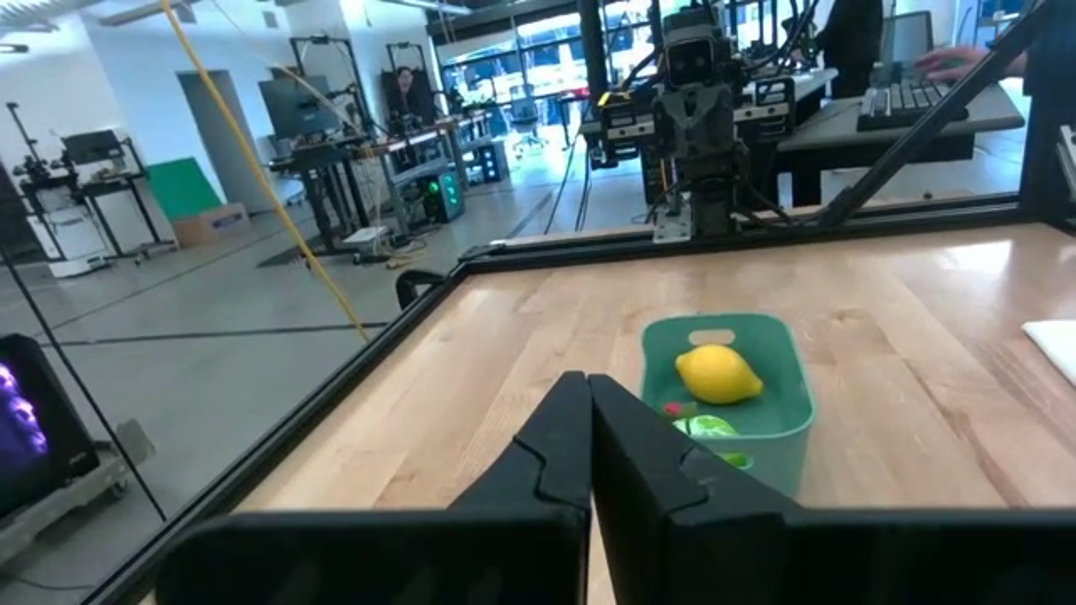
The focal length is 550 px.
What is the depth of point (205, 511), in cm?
38.4
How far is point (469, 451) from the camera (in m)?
0.41
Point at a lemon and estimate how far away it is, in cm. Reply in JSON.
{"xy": [718, 377], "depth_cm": 38.8}
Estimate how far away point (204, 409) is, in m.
2.30
